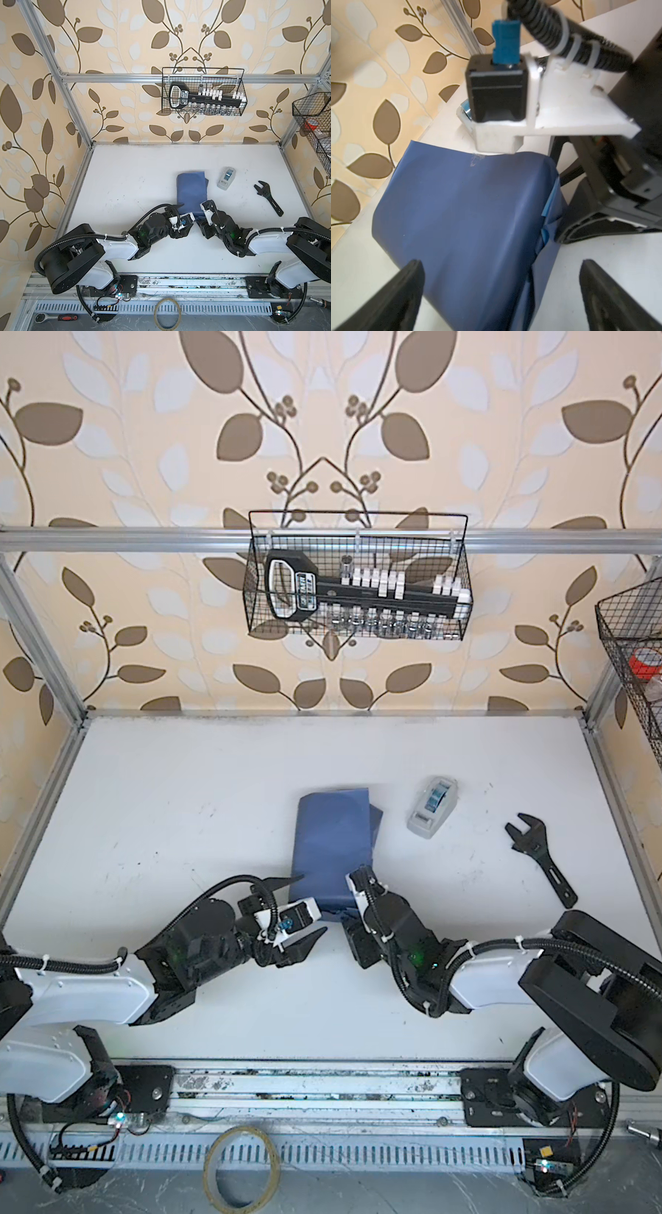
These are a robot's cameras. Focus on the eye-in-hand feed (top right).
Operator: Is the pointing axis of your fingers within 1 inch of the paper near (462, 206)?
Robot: no
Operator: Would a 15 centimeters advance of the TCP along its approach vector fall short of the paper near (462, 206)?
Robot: no
